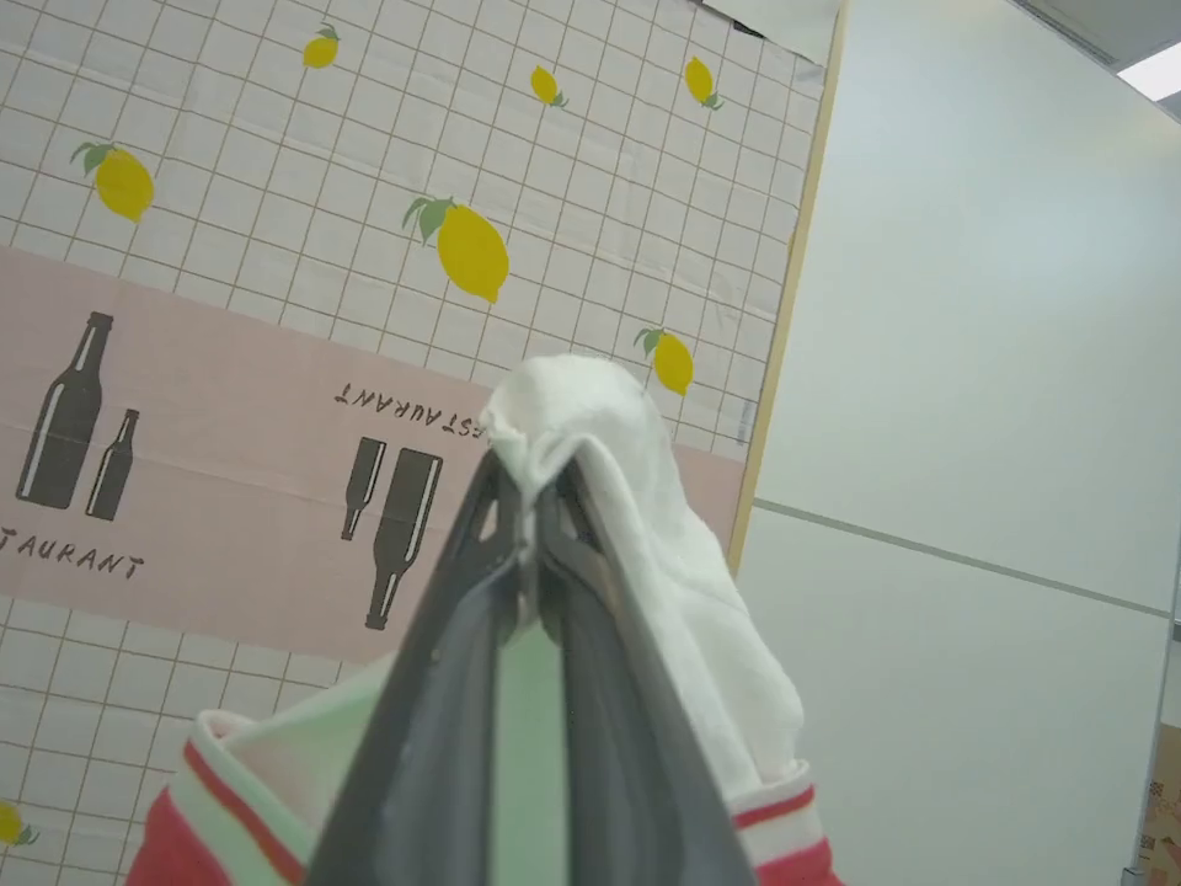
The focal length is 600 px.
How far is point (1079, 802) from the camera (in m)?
0.874
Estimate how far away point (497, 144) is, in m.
0.612
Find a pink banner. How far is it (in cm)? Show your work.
Pixel: (21, 428)
Opposite edges: (17, 595), (109, 278)
Span in the image = √((109 − 17)² + (595 − 278)²) = 330 px
True span ≈ 28.0 cm
Distance = focal length × true span / span in the image = 600 × 28.0 / 330 = 50.9 cm
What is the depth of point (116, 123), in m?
0.520
